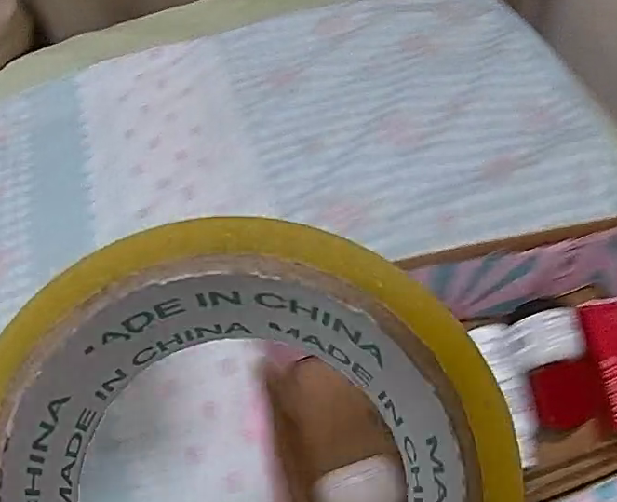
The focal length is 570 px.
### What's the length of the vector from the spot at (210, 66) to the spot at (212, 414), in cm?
40.8 cm.

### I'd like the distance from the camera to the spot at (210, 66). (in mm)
637 mm.

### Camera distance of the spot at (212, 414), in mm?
416 mm.

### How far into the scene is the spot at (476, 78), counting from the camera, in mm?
608 mm.

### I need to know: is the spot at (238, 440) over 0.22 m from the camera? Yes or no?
Yes.

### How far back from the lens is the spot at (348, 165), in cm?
54.2 cm.

